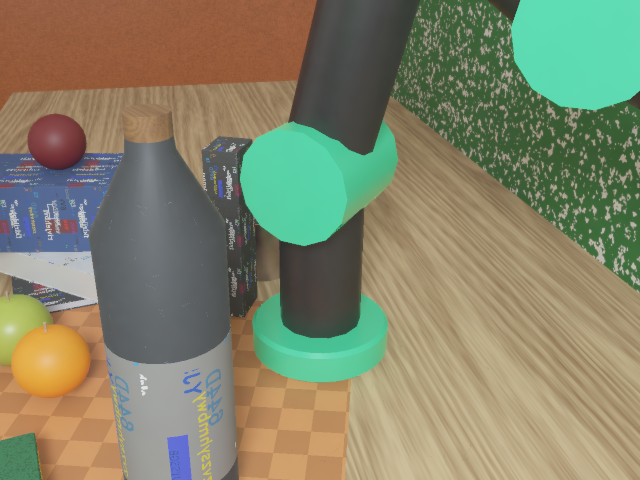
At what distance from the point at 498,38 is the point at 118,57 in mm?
2242

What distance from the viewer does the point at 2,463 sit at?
55.7 centimetres

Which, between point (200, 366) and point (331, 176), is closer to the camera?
point (200, 366)

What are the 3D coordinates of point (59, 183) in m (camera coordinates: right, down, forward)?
(-0.301, -0.065, 0.821)

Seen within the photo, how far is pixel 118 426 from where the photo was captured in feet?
1.663

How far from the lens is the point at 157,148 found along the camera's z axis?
0.431 meters

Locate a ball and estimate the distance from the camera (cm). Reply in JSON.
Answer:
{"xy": [56, 141], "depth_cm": 82.1}

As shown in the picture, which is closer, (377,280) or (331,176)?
(331,176)

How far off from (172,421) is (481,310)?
0.449 m

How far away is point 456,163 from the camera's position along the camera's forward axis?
1.288m

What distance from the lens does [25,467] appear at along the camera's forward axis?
553mm

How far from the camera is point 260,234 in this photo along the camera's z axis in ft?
2.774

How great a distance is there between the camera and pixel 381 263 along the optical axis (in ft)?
3.053

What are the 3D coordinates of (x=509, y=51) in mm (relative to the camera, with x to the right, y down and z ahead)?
(301, -299, 1129)

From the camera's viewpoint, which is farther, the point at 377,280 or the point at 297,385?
the point at 377,280

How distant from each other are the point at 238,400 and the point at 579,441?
1.018 feet

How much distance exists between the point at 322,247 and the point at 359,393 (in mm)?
147

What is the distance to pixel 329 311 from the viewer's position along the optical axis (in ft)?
2.276
